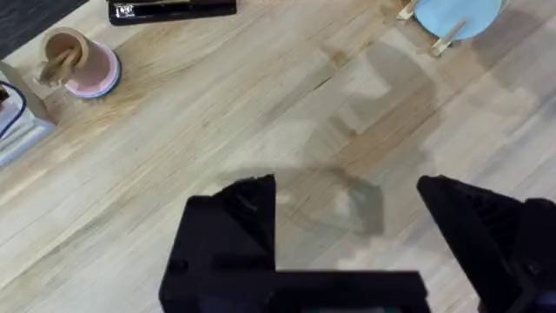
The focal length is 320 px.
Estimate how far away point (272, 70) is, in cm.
45.8
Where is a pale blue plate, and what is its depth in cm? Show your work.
Location: (439, 13)
Edges: (418, 19), (494, 19)
Apparent size = 494 - 418 = 76 px
True size ~ 9.8 cm
Distance from the camera = focal length * true size / apparent size = 320 * 9.8 / 76 = 41.3 cm
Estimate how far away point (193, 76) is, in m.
0.456
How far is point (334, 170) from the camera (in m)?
0.437
